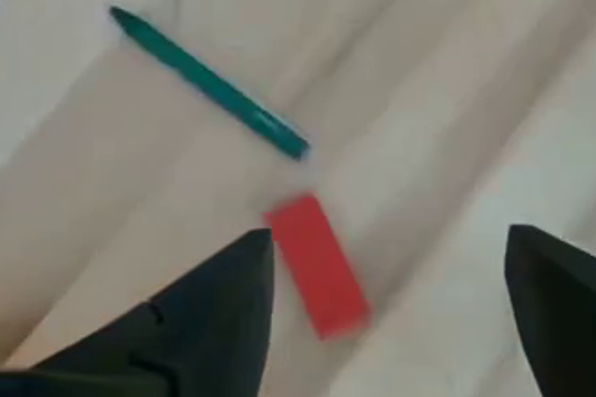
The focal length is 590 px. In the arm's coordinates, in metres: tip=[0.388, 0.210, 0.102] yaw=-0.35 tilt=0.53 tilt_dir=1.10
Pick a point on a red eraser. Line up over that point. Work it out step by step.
Red eraser: at (316, 265)
Spot straight below the gripper: (342, 250)
Error right in the image ≈ -0.009 m
Error up in the image ≈ -0.005 m
Image right, in the arm's axes = (cos(yaw), sin(yaw)) = (cos(-0.35), sin(-0.35)) = (0.939, -0.343)
Image up, in the arm's axes = (-sin(yaw), cos(yaw)) = (0.343, 0.939)
Move = error right × image right + error up × image up = -0.009 × (0.939, -0.343) + (-0.005) × (0.343, 0.939) = (-0.010, -0.002) m
Target = tip + move = (0.388, 0.210) + (-0.010, -0.002) = (0.378, 0.208) m
Distance to move = √((-0.010)² + (-0.002)²) = 0.010 m
Lined up already (within 0.02 m)? 0.010 < 0.02, so yes
